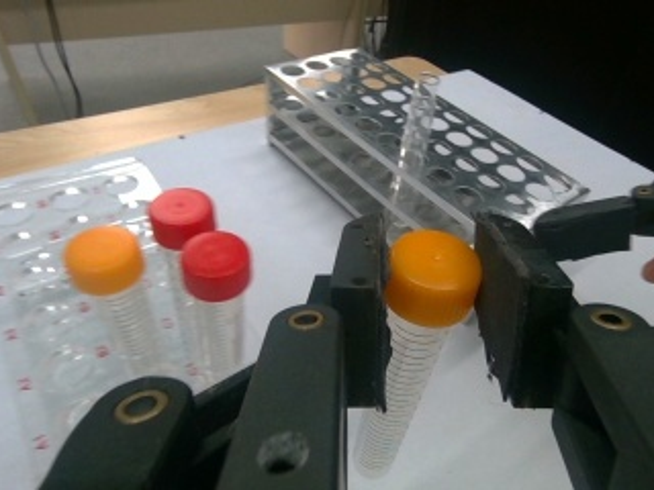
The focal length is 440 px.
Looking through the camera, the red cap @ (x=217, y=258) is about 132 millimetres away.
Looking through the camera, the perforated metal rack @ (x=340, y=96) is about 335 millimetres away.
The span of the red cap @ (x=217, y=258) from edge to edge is 19 millimetres.
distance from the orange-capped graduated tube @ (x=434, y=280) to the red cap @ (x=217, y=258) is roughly 71 millimetres
